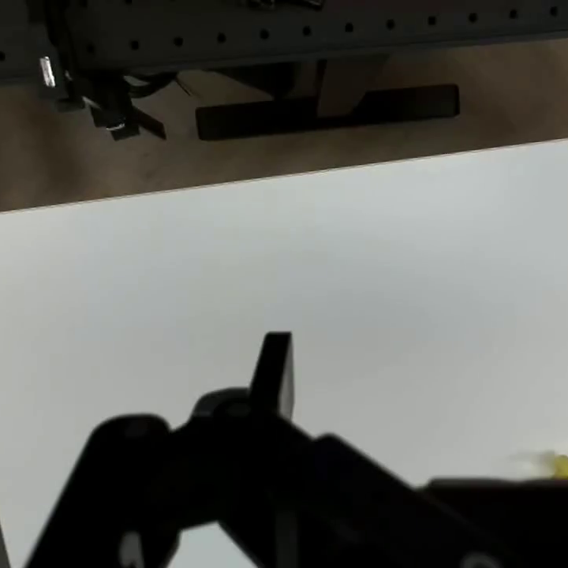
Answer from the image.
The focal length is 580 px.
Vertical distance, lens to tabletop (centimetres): 65.8
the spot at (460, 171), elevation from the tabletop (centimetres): 0.0
